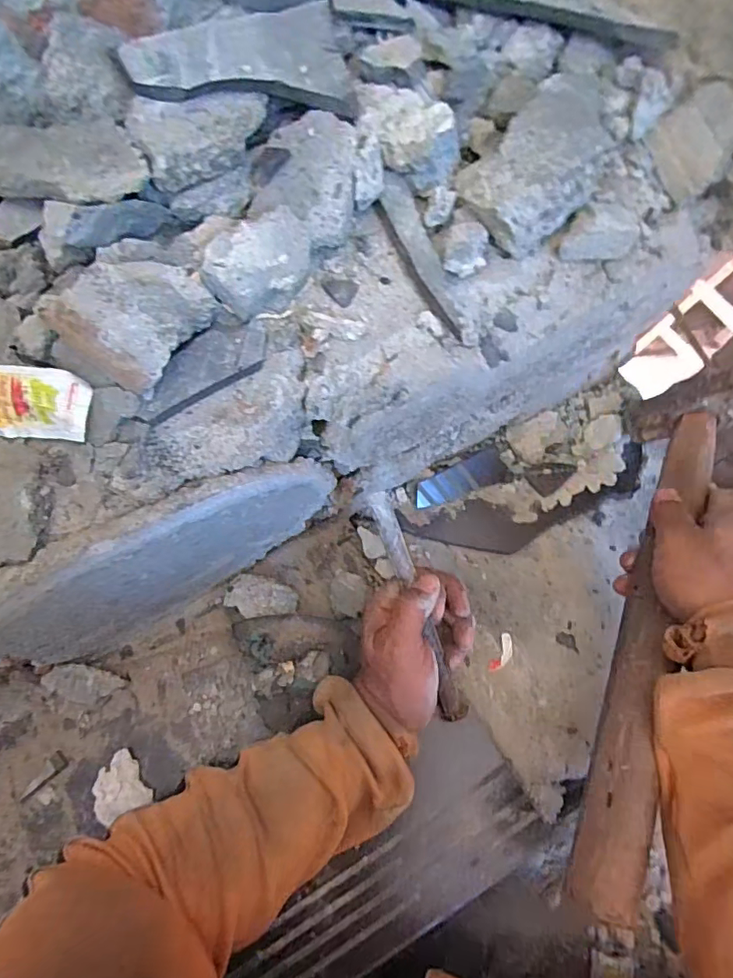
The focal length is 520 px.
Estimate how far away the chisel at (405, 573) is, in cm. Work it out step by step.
Edge pixels: (376, 492), (458, 719)
Actual size ≈ 17.1 cm
Size in pixels = √((458 - 376)² + (719 - 492)²) = 241 px
Distance = focal length · actual size / size in pixels = 520 · 17.1 / 241 = 36.9 cm
